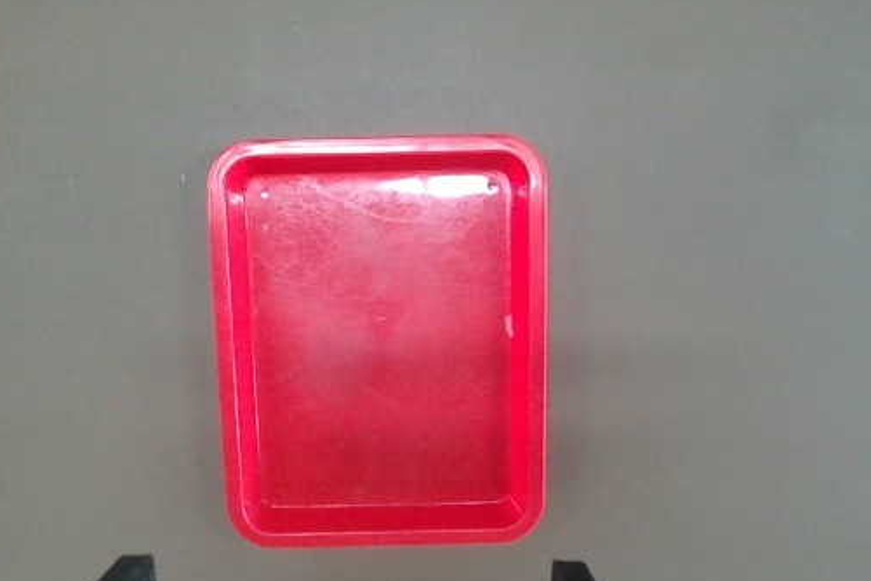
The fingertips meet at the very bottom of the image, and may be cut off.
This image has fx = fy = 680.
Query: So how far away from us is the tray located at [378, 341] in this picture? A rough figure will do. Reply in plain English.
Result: The camera is 57 cm from the tray.
